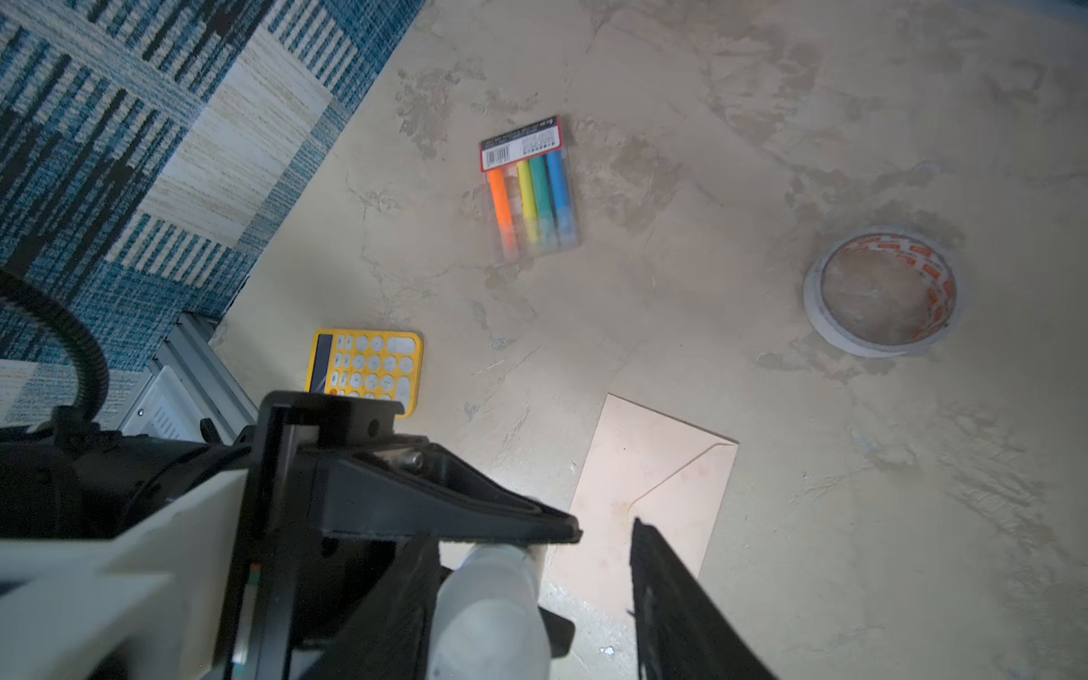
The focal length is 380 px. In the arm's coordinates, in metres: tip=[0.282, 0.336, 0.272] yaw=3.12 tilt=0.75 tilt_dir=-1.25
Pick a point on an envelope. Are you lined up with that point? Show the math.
Envelope: pixel (655, 471)
Spot straight below the gripper: (559, 528)
Offset right in the picture ≈ 0.028 m
Offset up in the picture ≈ -0.004 m
Picture right, in the arm's axes = (cos(yaw), sin(yaw)) = (cos(3.12), sin(3.12)) = (-1.000, 0.022)
Picture up, in the arm's axes = (-sin(yaw), cos(yaw)) = (-0.022, -1.000)
Move = offset right · picture right + offset up · picture up = 0.028 · (-1.000, 0.022) + (-0.004) · (-0.022, -1.000) = (-0.028, 0.005) m
Target = tip + move = (0.282, 0.336) + (-0.028, 0.005) = (0.254, 0.341) m
Length of the move = √((-0.028)² + 0.005²) = 0.028 m
Lined up (within 0.02 m)? 0.028 ≥ 0.02, so no
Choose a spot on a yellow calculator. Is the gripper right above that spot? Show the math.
Yellow calculator: pixel (364, 364)
Spot straight below the gripper: (559, 528)
Offset right in the picture ≈ -0.270 m
Offset up in the picture ≈ 0.095 m
Picture right, in the arm's axes = (cos(yaw), sin(yaw)) = (cos(3.12), sin(3.12)) = (-1.000, 0.022)
Picture up, in the arm's axes = (-sin(yaw), cos(yaw)) = (-0.022, -1.000)
Move = offset right · picture right + offset up · picture up = -0.270 · (-1.000, 0.022) + 0.095 · (-0.022, -1.000) = (0.268, -0.101) m
Target = tip + move = (0.282, 0.336) + (0.268, -0.101) = (0.550, 0.235) m
Length of the move = √(0.268² + (-0.101)²) = 0.286 m
Lined up (within 0.02 m)? 0.286 ≥ 0.02, so no
